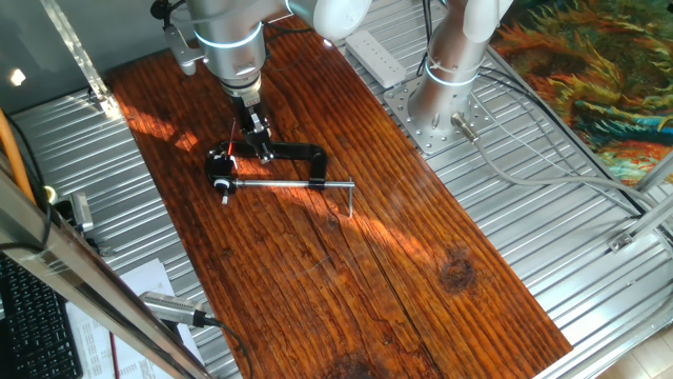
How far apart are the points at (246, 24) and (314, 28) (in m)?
0.10
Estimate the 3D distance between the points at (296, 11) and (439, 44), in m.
0.46
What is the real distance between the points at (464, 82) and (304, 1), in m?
0.57
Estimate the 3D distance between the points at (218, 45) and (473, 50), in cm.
56.0
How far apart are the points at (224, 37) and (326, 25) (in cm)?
15.1
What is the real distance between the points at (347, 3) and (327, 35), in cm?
5.2
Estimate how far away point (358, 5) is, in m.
0.66
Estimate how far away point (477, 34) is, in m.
0.98
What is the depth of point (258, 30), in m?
0.74
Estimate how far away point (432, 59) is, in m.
1.09
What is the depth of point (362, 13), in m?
0.68
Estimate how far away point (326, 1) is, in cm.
63.3
